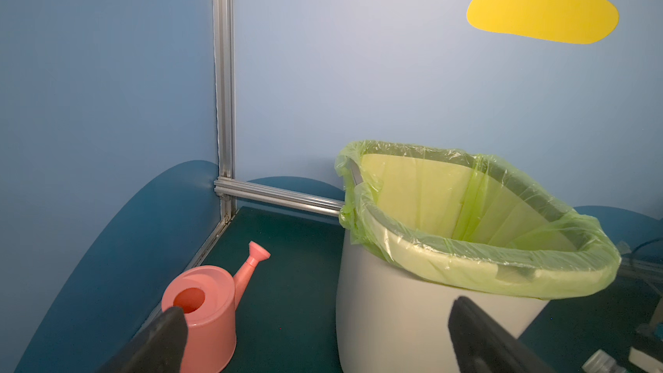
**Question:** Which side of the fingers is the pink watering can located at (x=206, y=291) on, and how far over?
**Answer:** left: 0.145 m

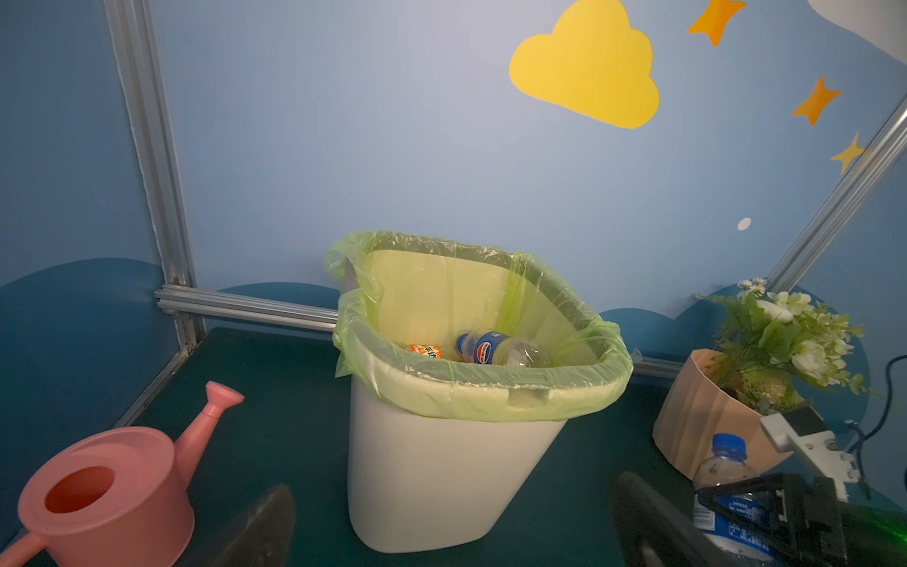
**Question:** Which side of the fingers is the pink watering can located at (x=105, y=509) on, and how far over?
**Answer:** left: 0.275 m

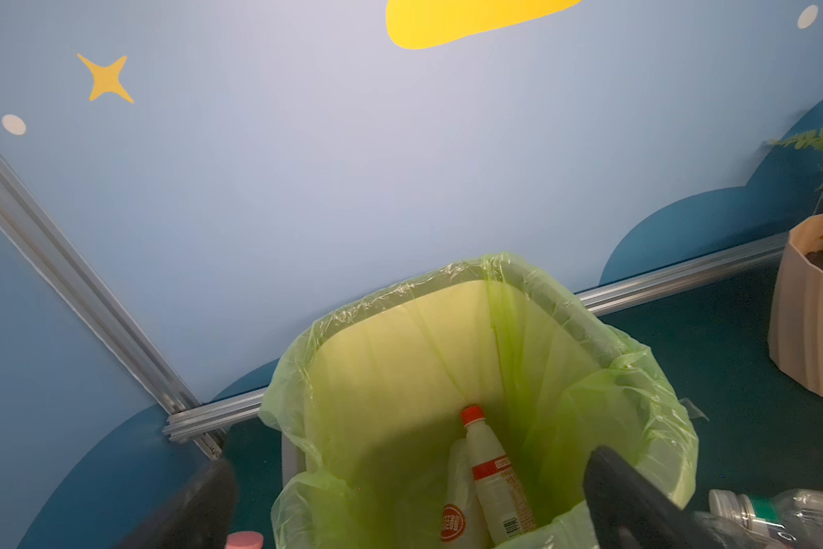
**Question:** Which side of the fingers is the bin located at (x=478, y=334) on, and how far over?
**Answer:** right: 0.090 m

